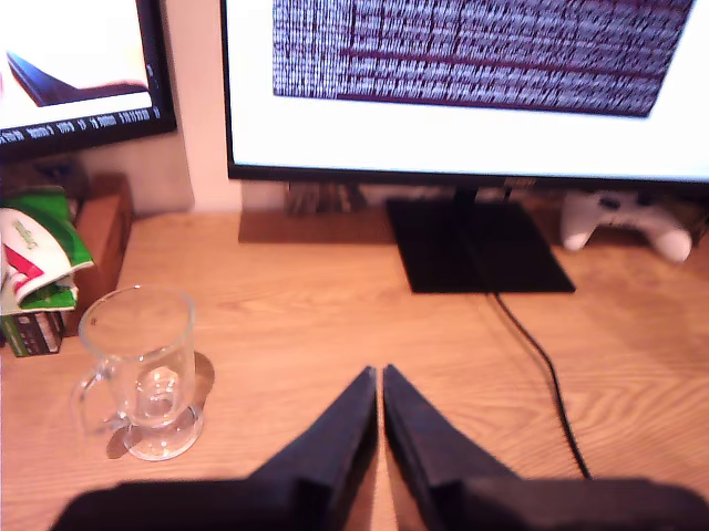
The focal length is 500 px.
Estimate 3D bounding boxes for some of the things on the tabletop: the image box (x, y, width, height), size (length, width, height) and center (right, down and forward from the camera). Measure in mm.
- clear glass mug: [73, 285, 130, 175]; [108, 65, 116]; [-155, 75, 339] mm

